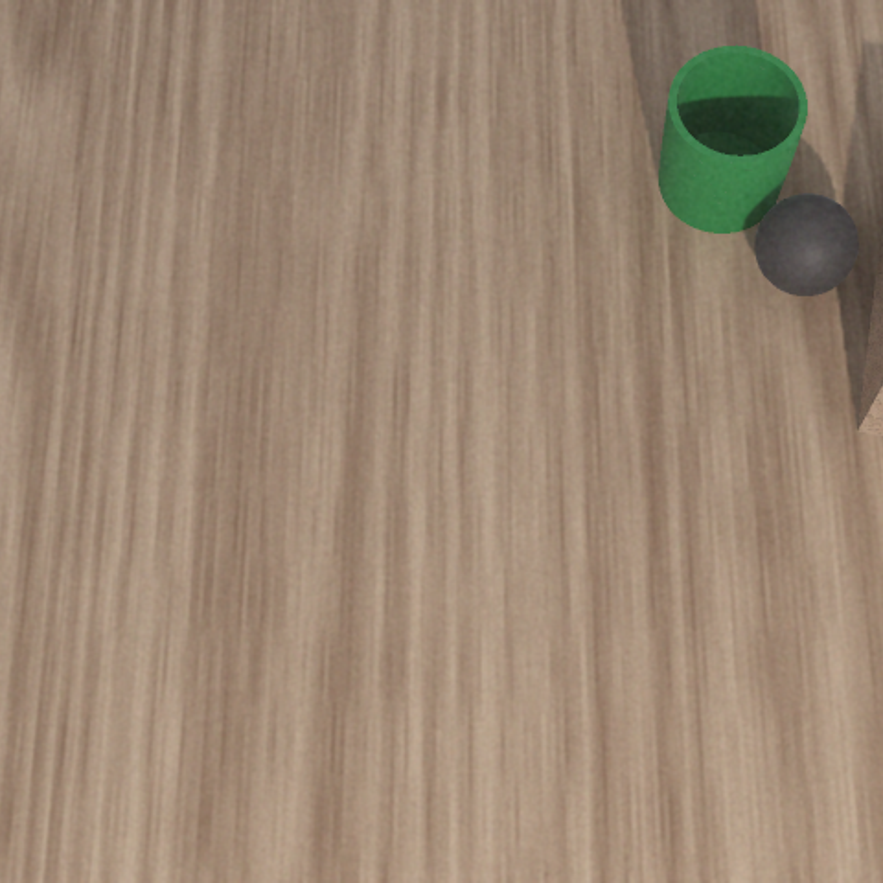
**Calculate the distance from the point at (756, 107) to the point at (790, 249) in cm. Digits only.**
7.1

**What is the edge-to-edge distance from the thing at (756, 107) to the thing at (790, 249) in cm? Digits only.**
0.5

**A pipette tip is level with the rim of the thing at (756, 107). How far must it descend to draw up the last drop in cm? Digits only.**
5.3

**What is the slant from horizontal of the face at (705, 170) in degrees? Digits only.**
89

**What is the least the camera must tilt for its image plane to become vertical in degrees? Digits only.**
68

